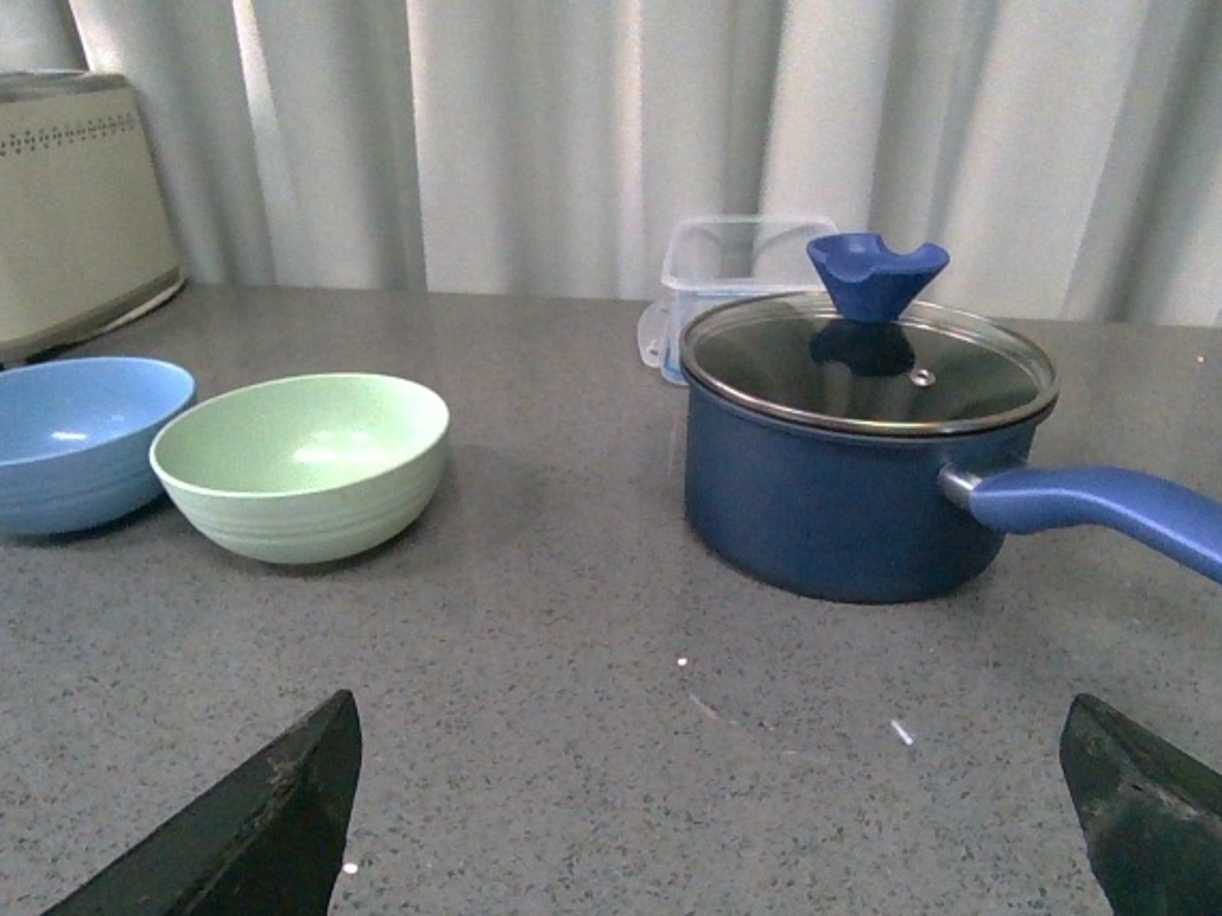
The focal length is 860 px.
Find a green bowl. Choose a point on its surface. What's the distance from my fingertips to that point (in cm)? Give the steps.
Where the fingertips would meet: at (693, 715), depth ≈ 10.0 cm
Green bowl: at (309, 469), depth ≈ 46.7 cm
Forward = object depth - fingertip depth = 46.7 - 10.0 = 36.7 cm
Right of the fingertips ≈ -18.2 cm
Down from the fingertips ≈ -5.2 cm
Total distance = √(forward² + right² + down²) = √(36.7² + (-18.2)² + (-5.2)²) = 41.3 cm
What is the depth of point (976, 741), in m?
0.313
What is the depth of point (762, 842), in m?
0.273
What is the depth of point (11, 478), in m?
0.375
